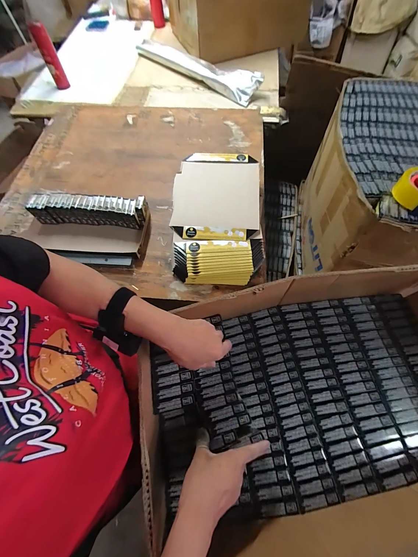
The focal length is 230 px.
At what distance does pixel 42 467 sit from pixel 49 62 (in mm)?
1620

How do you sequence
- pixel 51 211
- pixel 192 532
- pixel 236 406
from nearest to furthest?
pixel 192 532, pixel 236 406, pixel 51 211

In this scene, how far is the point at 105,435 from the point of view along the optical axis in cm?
26.4

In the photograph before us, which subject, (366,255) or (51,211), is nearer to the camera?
(366,255)

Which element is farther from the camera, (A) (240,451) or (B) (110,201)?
(B) (110,201)

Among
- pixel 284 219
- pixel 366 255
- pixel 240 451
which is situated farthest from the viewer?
pixel 284 219

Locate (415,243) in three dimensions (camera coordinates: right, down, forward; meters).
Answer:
(0.493, -0.083, 0.559)

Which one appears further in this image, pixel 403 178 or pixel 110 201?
pixel 110 201

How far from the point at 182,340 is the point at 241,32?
5.741 ft

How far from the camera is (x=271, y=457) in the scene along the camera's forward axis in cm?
43.3

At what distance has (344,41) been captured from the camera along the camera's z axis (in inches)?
75.43

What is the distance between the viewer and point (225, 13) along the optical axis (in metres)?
1.216

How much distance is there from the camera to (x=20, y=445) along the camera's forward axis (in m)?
0.174

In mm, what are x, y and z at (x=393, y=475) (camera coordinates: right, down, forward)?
(329, 352, 419)

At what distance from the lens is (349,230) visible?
0.605 m

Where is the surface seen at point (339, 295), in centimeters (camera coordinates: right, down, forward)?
(30.2, 4.0, 54.2)

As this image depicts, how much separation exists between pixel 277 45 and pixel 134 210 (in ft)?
4.951

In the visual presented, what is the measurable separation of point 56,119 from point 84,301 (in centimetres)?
110.9

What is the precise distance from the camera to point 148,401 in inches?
16.02

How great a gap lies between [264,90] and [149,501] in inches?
60.54

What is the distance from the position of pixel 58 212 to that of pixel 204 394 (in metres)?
0.673

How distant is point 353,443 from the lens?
44.4cm

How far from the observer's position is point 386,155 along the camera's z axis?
62.0 cm
